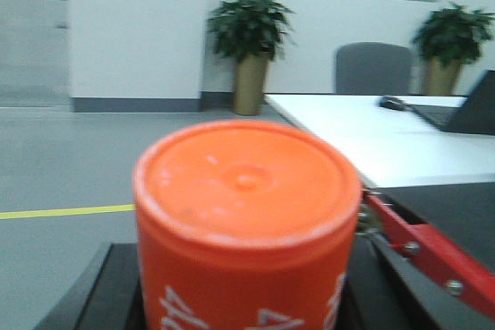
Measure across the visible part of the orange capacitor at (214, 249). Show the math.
Physical size ≈ 4.0 cm
Opposite edges: (139, 249), (350, 249)
Apparent size = 350 - 139 = 211 px
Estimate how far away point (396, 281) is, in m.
0.091
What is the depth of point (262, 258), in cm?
7.2
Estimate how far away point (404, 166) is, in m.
1.020
